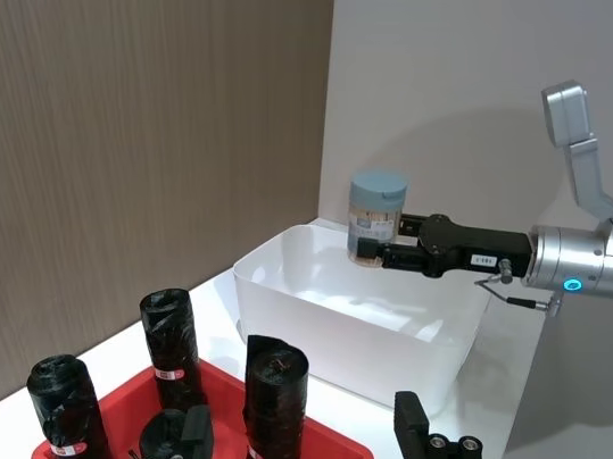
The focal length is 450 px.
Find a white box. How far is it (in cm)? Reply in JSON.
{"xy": [380, 332], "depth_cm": 46.2}
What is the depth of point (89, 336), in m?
0.595
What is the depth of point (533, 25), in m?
0.657
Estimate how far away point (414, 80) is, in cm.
78.5
